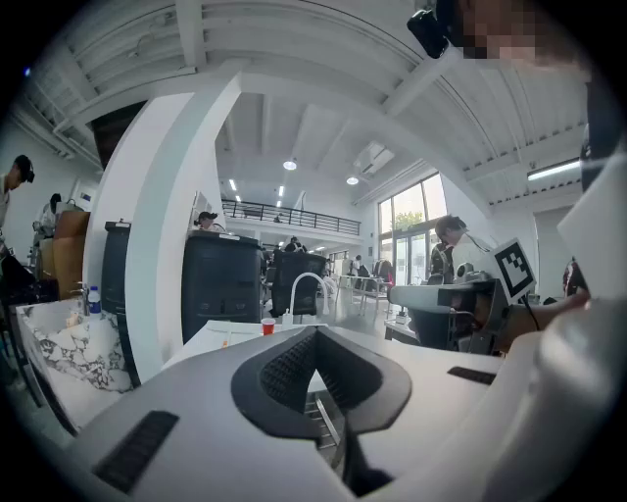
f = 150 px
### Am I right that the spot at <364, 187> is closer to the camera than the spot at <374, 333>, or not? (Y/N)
N

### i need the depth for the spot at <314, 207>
6.70 m

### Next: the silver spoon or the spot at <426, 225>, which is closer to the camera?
Not in frame

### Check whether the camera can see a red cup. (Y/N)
Y

